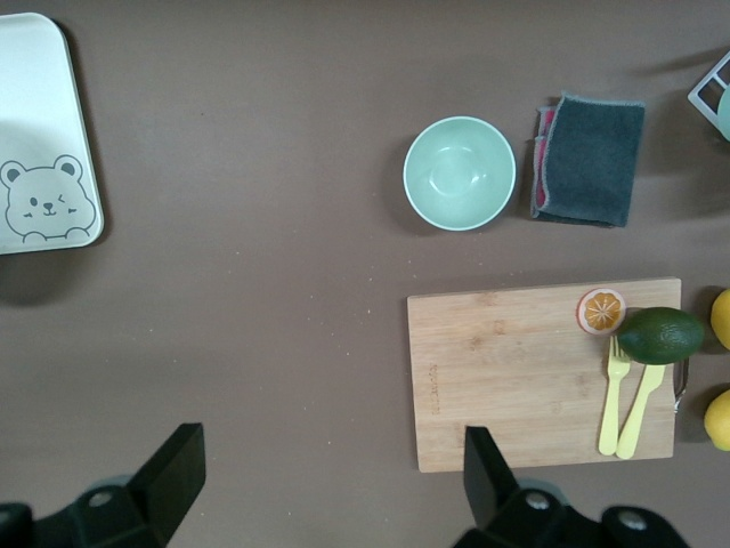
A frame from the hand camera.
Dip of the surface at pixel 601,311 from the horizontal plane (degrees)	1 deg
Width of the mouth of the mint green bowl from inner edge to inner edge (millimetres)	110 millimeters
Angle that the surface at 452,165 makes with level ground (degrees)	11 deg
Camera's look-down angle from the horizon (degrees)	80 deg
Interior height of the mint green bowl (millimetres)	40 millimeters
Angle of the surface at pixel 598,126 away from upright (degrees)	85 deg
